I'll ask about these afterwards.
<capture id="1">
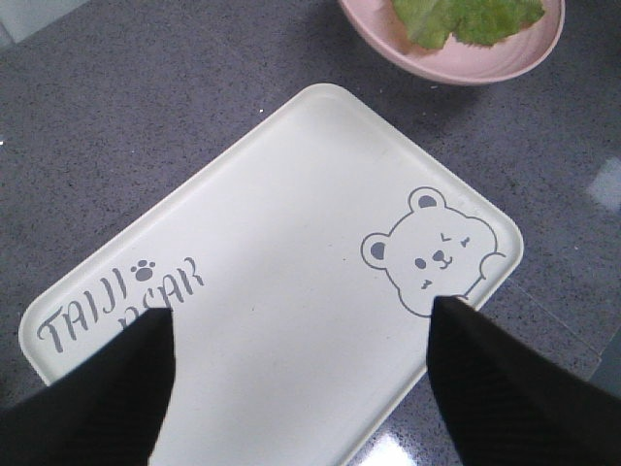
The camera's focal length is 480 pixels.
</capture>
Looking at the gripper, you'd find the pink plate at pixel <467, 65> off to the right in this shot.
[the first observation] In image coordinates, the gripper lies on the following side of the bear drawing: left.
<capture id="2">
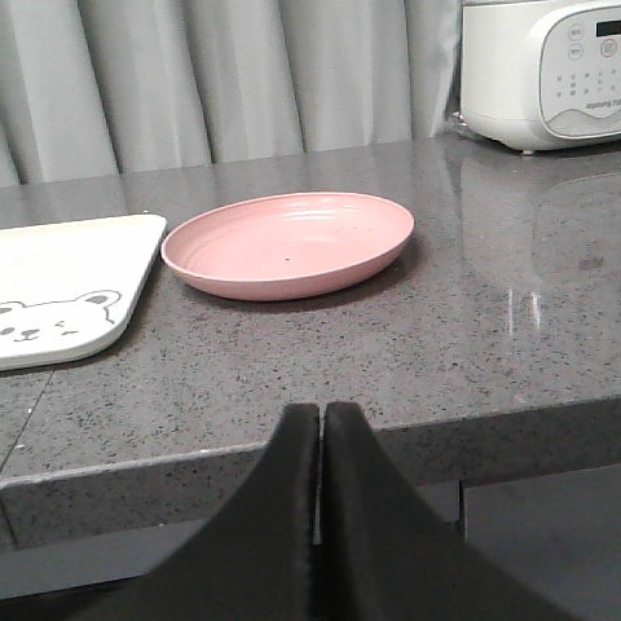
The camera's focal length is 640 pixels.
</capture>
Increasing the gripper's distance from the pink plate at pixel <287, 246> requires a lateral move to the right.
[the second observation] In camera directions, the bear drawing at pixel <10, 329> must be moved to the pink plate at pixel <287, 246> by 0.19 meters right, 0.06 meters up and 0.09 meters forward.
